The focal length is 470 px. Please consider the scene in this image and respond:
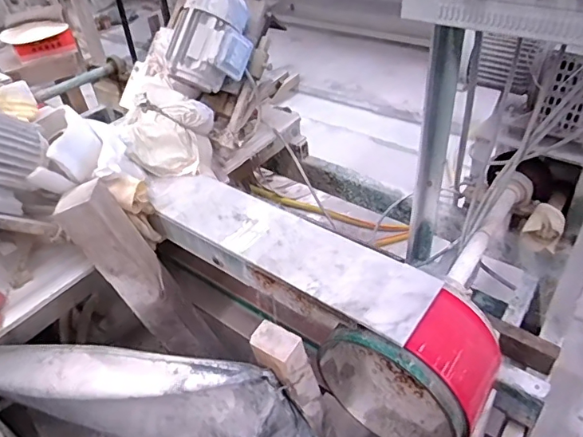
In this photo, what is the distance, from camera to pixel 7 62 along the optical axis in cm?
195.5

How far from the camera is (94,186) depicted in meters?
0.88

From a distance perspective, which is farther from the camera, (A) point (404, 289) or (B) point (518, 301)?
(B) point (518, 301)

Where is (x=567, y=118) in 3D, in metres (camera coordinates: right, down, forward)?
(0.636, -0.232, 1.086)

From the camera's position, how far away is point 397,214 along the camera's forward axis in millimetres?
1477

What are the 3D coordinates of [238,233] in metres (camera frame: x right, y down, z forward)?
(-0.102, 0.027, 0.915)

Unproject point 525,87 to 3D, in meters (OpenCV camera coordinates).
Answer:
(0.555, -0.311, 1.110)

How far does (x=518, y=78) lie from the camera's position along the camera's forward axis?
110.8 cm

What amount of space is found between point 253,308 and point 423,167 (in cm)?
53.7

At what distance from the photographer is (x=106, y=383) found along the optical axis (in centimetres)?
84.3

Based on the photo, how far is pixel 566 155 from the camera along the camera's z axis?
1110 mm

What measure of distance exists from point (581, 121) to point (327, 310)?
0.77 metres

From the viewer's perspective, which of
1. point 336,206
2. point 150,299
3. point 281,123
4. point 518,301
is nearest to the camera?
point 150,299

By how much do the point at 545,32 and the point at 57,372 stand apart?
3.101 ft

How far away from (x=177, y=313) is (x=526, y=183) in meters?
0.88

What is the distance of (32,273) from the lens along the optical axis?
97.4 cm

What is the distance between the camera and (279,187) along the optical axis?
2.21 m

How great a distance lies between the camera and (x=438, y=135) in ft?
3.54

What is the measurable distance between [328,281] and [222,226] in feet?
0.83

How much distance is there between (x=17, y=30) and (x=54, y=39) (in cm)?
13.8

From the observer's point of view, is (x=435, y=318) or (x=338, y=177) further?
(x=338, y=177)

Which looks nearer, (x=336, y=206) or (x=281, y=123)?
(x=281, y=123)

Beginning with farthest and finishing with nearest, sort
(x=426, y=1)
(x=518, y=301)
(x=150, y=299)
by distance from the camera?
(x=518, y=301) → (x=150, y=299) → (x=426, y=1)
